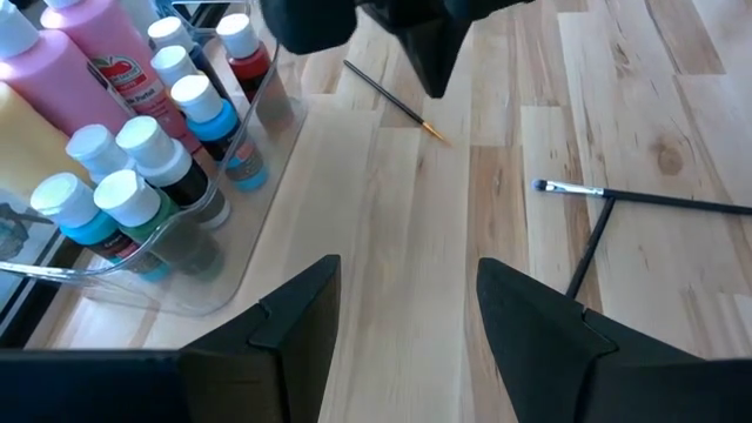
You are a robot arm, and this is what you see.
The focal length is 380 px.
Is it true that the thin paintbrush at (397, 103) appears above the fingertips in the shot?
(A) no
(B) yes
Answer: (B)
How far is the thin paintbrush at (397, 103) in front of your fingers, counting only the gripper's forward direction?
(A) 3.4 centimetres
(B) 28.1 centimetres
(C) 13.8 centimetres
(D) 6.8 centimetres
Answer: (B)
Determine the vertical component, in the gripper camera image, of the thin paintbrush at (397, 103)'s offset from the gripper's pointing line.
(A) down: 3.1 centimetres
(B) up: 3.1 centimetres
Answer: (B)
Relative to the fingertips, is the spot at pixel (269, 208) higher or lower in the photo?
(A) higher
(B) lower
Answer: (A)
